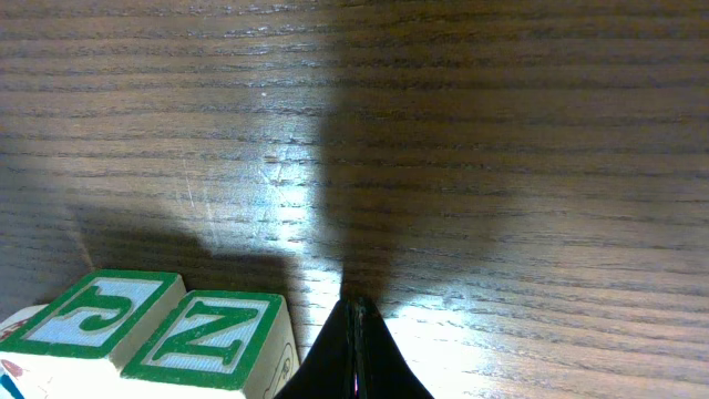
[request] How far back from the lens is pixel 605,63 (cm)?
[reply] It's roughly 6.2 cm from the lens.
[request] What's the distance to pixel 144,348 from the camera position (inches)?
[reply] Depth: 3.3 in.
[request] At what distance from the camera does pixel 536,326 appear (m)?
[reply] About 0.087 m from the camera.
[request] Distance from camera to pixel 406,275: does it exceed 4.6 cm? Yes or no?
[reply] yes
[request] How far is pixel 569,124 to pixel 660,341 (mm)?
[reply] Close to 60 mm.
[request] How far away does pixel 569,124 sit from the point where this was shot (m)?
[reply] Its depth is about 0.067 m.
